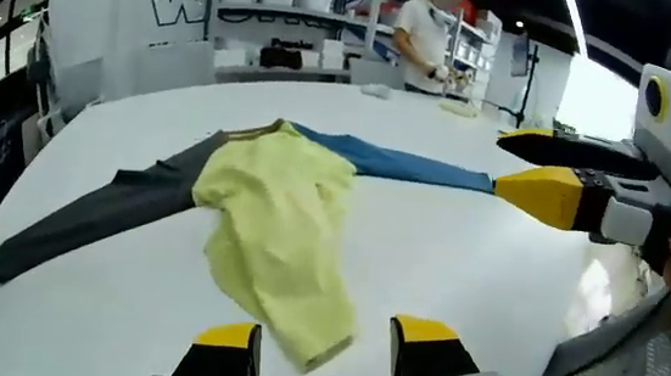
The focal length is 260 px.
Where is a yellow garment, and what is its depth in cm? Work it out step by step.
Position in the image: (277, 185)
Edge pixels: (207, 244), (338, 245)
Apparent span = √((338 - 207)² + (245 - 244)²) = 131 px
Real span ≈ 12.7 cm
Distance from the camera = focal length · real span / apparent span = 260 · 12.7 / 131 = 25.2 cm
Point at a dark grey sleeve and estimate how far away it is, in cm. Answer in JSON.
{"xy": [139, 197], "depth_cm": 25.8}
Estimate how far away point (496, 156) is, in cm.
62.5
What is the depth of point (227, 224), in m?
0.227
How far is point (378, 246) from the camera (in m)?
0.262
